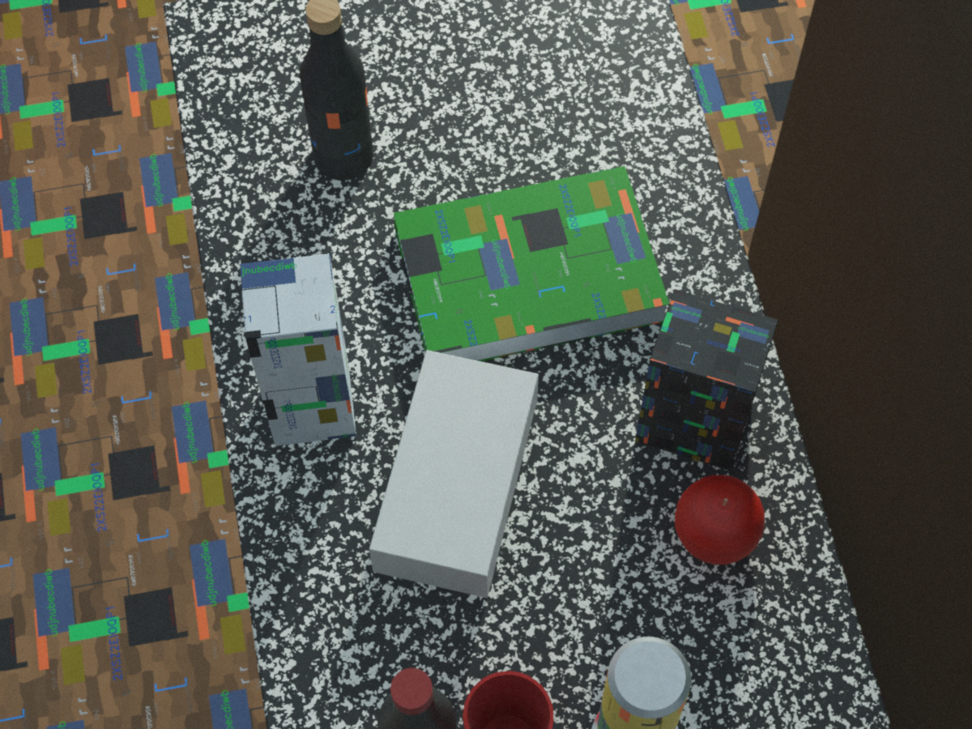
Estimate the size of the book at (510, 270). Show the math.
Physical span ≈ 23.0 cm
Opposite edges: (410, 292), (649, 241)
Span in the image = √((649 - 410)² + (292 - 241)²) = 244 px
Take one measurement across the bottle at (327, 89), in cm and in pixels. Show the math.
Physical span ≈ 5.9 cm
Opposite edges: (302, 93), (366, 85)
Span in the image = √((366 - 302)² + (93 - 85)²) = 64 px
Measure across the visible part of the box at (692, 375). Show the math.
Physical span ≈ 9.0 cm
Opposite edges: (649, 362), (754, 395)
Span in the image = √((754 - 649)² + (395 - 362)²) = 110 px
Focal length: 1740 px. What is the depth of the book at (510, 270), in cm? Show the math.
Depth = focal length × physical span / span in the image = 1740 × 23.0 / 244 = 164.0 cm
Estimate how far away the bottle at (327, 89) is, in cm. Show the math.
Depth = focal length × physical span / span in the image = 1740 × 5.9 / 64 = 160.4 cm
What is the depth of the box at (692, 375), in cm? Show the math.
Depth = focal length × physical span / span in the image = 1740 × 9.0 / 110 = 142.4 cm
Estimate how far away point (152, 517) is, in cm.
248.7
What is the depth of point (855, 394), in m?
2.164
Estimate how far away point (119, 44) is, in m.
2.858
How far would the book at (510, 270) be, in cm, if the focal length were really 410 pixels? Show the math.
Depth = focal length × physical span / span in the image = 410 × 23.0 / 244 = 38.6 cm
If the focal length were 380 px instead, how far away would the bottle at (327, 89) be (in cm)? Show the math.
Depth = focal length × physical span / span in the image = 380 × 5.9 / 64 = 35.0 cm
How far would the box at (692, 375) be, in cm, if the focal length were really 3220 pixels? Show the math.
Depth = focal length × physical span / span in the image = 3220 × 9.0 / 110 = 263.5 cm
